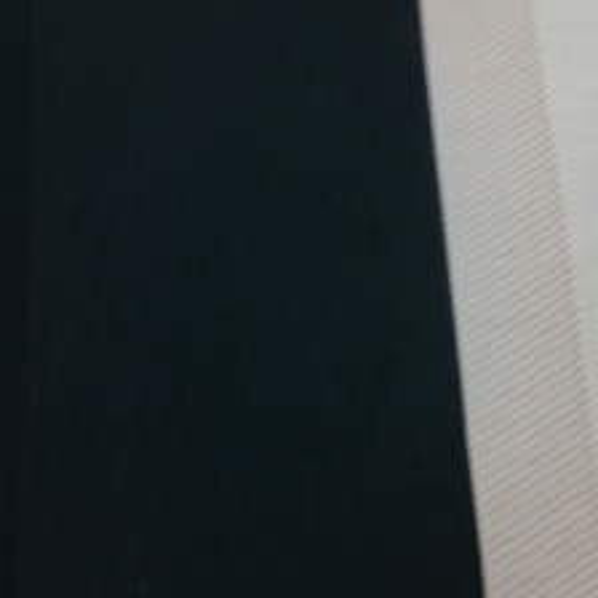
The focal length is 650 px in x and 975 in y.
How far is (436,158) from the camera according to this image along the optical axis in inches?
9.41

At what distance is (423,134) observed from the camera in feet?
0.789

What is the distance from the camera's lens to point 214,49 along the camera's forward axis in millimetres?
245

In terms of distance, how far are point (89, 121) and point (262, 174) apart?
6.5 centimetres

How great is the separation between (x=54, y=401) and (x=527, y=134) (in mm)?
178

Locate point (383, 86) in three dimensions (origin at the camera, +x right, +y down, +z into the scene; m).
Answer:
(0.028, -0.053, 0.243)

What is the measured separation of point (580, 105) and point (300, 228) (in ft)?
0.353

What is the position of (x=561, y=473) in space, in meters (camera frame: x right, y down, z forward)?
(0.084, 0.039, 0.220)

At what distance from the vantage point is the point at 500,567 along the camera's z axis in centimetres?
21.5

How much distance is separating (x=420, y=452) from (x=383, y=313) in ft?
0.112

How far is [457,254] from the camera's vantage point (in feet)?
0.765

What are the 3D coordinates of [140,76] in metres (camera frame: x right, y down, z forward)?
(-0.062, -0.055, 0.243)

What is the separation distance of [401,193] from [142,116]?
96 mm

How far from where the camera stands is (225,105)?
0.793 feet

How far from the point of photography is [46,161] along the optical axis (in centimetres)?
23.8

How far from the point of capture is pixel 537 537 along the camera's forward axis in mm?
217

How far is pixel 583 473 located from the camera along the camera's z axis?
0.723ft

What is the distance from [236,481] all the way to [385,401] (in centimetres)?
5.4
